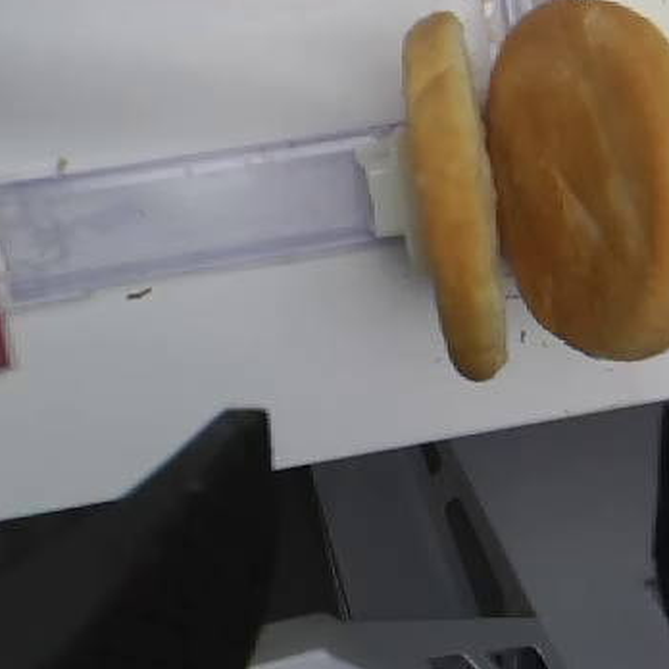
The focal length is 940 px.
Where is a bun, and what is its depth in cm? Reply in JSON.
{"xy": [598, 152], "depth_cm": 21.9}
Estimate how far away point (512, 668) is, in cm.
45.1
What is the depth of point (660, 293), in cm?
21.0
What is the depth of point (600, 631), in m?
0.512
